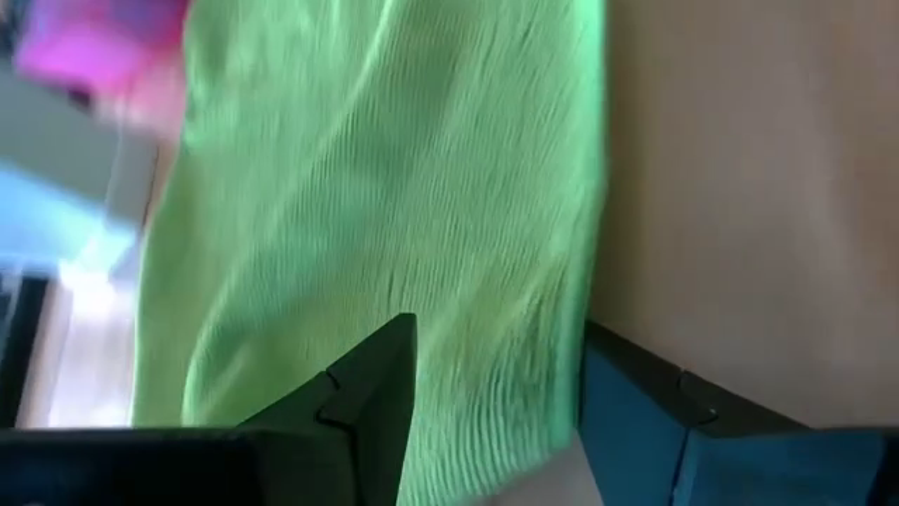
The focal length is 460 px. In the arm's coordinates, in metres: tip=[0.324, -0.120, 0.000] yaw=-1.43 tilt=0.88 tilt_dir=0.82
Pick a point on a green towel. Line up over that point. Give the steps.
Green towel: at (388, 180)
Spot straight below the gripper: (499, 337)
Gap right in the image ≈ -0.045 m
Gap up in the image ≈ 0.057 m
Image right, in the arm's axes = (cos(yaw), sin(yaw)) = (cos(-1.43), sin(-1.43)) = (0.140, -0.990)
Image up, in the arm's axes = (-sin(yaw), cos(yaw)) = (0.990, 0.140)
Move = gap right * image right + gap up * image up = -0.045 * (0.140, -0.990) + 0.057 * (0.990, 0.140) = (0.050, 0.053) m
Goal = tip + move = (0.324, -0.120) + (0.050, 0.053) = (0.374, -0.067) m
Length of the move = sqrt(0.050^2 + 0.053^2) = 0.073 m
Lined up before moving (within 0.02 m)? 0.073 >= 0.02, so no
